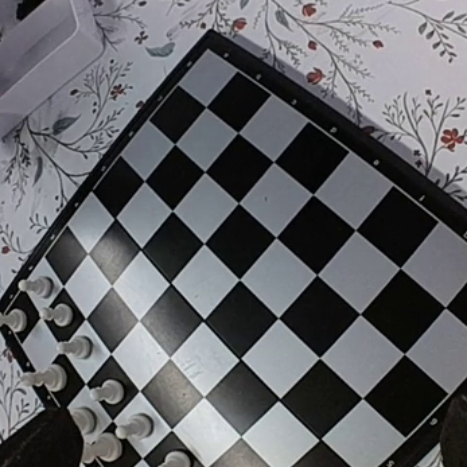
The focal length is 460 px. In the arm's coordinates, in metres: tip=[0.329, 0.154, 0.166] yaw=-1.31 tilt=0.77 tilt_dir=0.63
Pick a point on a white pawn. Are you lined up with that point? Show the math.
White pawn: at (137, 427)
Going straight down, the gripper lands at: (351, 370)
Gap right in the picture: about -0.125 m
Gap up in the picture: about -0.037 m
Picture right, in the arm's axes = (cos(yaw), sin(yaw)) = (cos(-1.31), sin(-1.31)) = (0.258, -0.966)
Picture up, in the arm's axes = (-sin(yaw), cos(yaw)) = (0.966, 0.258)
Move = gap right * picture right + gap up * picture up = -0.125 * (0.258, -0.966) + (-0.037) * (0.966, 0.258) = (-0.068, 0.111) m
New position = tip + move = (0.329, 0.154) + (-0.068, 0.111) = (0.261, 0.265) m
Length of the move = sqrt((-0.068)^2 + 0.111^2) = 0.130 m
Lined up (within 0.02 m)? 0.130 >= 0.02, so no
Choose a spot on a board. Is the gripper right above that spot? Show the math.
Board: at (287, 298)
Going straight down, the gripper lands at: (351, 370)
Gap right in the picture: about -0.033 m
Gap up in the picture: about 0.040 m
Picture right, in the arm's axes = (cos(yaw), sin(yaw)) = (cos(-1.31), sin(-1.31)) = (0.258, -0.966)
Picture up, in the arm's axes = (-sin(yaw), cos(yaw)) = (0.966, 0.258)
Move = gap right * picture right + gap up * picture up = -0.033 * (0.258, -0.966) + 0.040 * (0.966, 0.258) = (0.030, 0.042) m
New position = tip + move = (0.329, 0.154) + (0.030, 0.042) = (0.359, 0.196) m
Length of the move = sqrt(0.030^2 + 0.042^2) = 0.052 m
Lined up (within 0.02 m)? 0.052 >= 0.02, so no
